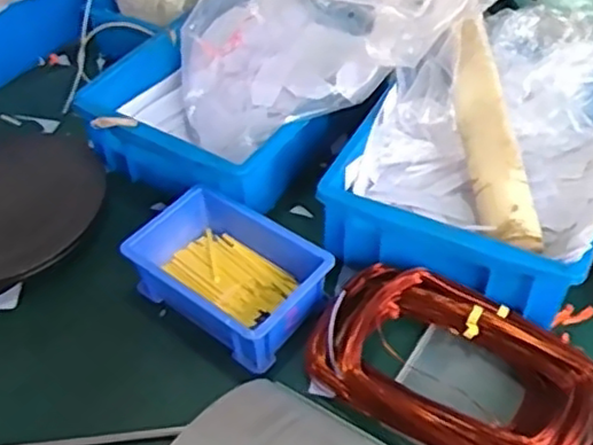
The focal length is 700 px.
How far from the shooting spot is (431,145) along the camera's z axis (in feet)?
1.970

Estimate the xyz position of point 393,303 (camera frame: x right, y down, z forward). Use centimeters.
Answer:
(7.5, 6.2, 54.1)

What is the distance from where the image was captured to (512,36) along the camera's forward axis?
0.647 metres

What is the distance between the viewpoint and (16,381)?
0.531m

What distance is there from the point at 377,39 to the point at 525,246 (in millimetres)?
230

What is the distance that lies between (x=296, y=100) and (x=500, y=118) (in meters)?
0.174

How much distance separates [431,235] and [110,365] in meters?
0.265

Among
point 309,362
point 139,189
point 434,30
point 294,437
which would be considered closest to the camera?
point 294,437

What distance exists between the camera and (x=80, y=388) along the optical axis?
524 mm

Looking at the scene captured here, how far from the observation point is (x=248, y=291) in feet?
1.843

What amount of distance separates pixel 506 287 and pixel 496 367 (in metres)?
0.061

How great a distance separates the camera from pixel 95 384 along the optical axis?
20.73 inches

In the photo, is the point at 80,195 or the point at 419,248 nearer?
the point at 419,248

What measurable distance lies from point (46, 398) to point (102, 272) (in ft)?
0.411

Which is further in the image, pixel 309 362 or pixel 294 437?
pixel 309 362

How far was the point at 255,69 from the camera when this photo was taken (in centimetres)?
66.5

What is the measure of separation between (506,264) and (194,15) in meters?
0.382

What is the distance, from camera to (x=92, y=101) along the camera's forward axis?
65.6 cm

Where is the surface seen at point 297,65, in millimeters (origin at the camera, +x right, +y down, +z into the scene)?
(1, -147, 660)

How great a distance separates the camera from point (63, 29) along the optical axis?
0.816m

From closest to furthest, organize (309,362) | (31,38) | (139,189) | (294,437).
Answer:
(294,437) < (309,362) < (139,189) < (31,38)

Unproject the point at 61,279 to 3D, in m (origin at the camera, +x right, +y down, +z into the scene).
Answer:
(-0.204, 0.049, 0.601)

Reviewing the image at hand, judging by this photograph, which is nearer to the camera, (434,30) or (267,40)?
(434,30)
